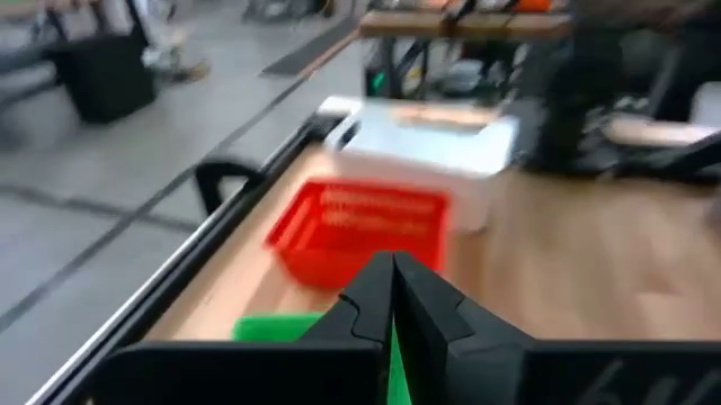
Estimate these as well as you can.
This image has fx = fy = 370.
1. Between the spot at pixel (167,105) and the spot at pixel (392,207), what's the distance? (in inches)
135.1 inches.
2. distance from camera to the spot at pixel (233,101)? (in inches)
125.8 inches.
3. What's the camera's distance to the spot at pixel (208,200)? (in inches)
19.0 inches.
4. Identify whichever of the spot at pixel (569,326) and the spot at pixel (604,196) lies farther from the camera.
The spot at pixel (604,196).
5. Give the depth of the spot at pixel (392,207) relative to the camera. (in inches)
15.2 inches.
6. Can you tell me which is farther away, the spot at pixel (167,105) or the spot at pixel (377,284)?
The spot at pixel (167,105).
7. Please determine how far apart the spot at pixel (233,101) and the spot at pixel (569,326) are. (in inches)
131.2 inches.
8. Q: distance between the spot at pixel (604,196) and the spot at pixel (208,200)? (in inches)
19.7 inches.
